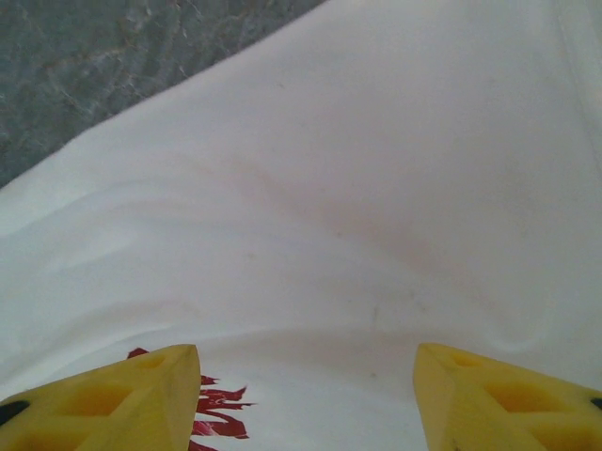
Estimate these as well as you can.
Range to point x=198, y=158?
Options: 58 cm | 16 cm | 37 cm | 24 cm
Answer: 16 cm
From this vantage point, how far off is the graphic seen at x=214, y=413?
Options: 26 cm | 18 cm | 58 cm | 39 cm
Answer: 18 cm
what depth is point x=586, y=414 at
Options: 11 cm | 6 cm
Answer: 6 cm
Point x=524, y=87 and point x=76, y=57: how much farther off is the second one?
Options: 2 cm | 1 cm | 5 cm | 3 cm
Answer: 5 cm
